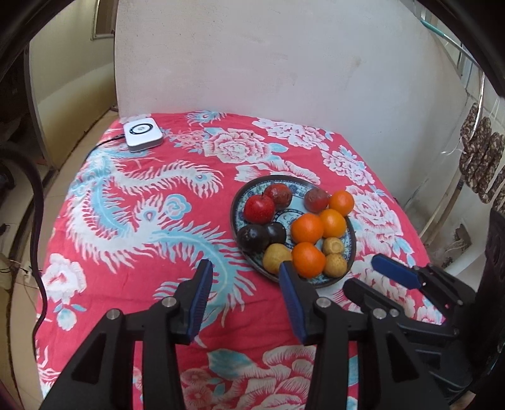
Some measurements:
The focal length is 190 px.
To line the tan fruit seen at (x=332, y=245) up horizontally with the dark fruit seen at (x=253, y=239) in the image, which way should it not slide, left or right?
Right.

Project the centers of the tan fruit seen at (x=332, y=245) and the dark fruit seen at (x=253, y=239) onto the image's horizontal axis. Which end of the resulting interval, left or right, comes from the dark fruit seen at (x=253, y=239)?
Left.

